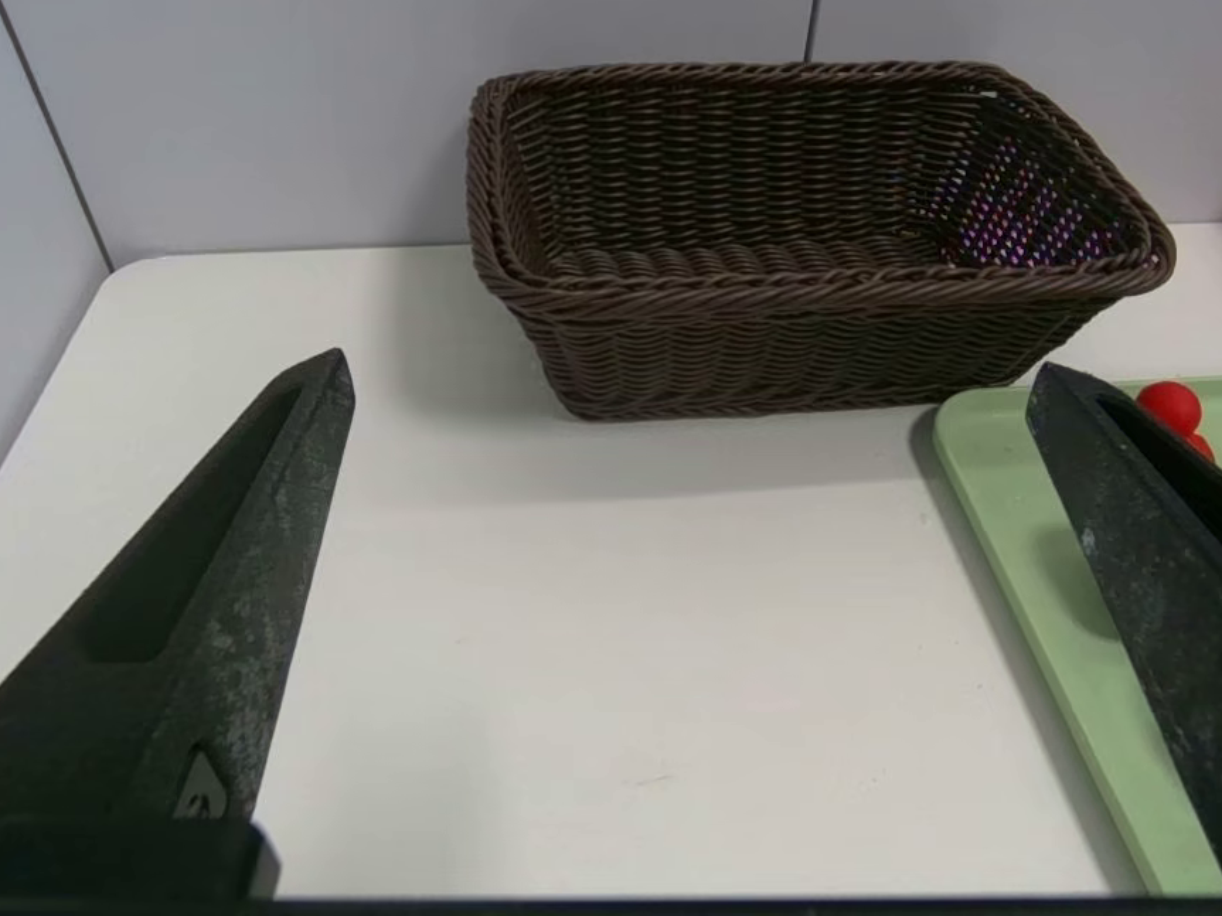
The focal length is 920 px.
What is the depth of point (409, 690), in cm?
33.3
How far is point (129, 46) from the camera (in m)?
0.453
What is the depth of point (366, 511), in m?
0.394
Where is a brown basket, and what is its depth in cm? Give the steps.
Pixel: (787, 323)
Endpoints: (470, 249), (1162, 221)
Span in the image = sqrt((1162 - 470)^2 + (249 - 221)^2) = 693 px
True span ≈ 29.3 cm
Distance from the camera = focal length * true span / span in the image = 920 * 29.3 / 693 = 38.9 cm
